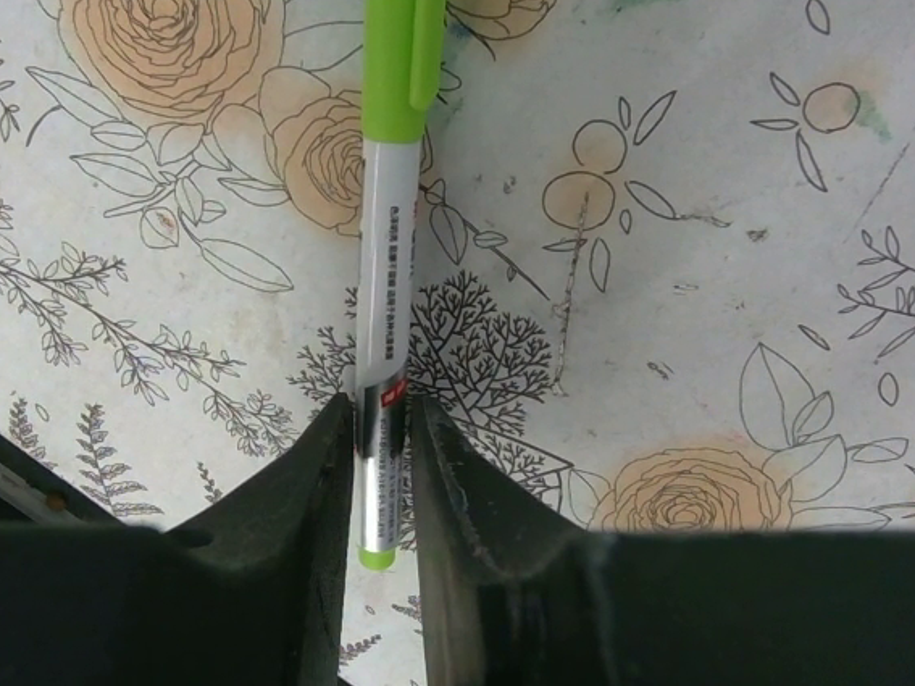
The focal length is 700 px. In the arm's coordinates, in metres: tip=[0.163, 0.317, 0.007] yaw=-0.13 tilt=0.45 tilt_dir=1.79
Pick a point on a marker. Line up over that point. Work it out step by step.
Marker: at (413, 63)
Where the gripper would land: (385, 408)
Offset right in the image ~ 0.008 m
Offset up in the image ~ 0.071 m
Image right, in the arm's axes = (cos(yaw), sin(yaw)) = (cos(-0.13), sin(-0.13)) = (0.992, -0.130)
Image up, in the arm's axes = (-sin(yaw), cos(yaw)) = (0.130, 0.992)
Move = offset right * image right + offset up * image up = 0.008 * (0.992, -0.130) + 0.071 * (0.130, 0.992) = (0.017, 0.069) m
Target = tip + move = (0.163, 0.317) + (0.017, 0.069) = (0.180, 0.386) m
Length of the move = sqrt(0.017**2 + 0.069**2) = 0.071 m
Already lined up (within 0.02 m)? 0.071 >= 0.02, so no
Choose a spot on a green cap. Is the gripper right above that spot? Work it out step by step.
Green cap: at (409, 8)
Where the gripper would land: (385, 408)
Offset right in the image ~ 0.007 m
Offset up in the image ~ 0.079 m
Image right, in the arm's axes = (cos(yaw), sin(yaw)) = (cos(-0.13), sin(-0.13)) = (0.992, -0.130)
Image up, in the arm's axes = (-sin(yaw), cos(yaw)) = (0.130, 0.992)
Move = offset right * image right + offset up * image up = 0.007 * (0.992, -0.130) + 0.079 * (0.130, 0.992) = (0.017, 0.077) m
Target = tip + move = (0.163, 0.317) + (0.017, 0.077) = (0.180, 0.394) m
Length of the move = sqrt(0.017**2 + 0.077**2) = 0.079 m
Lined up (within 0.02 m)? 0.079 >= 0.02, so no
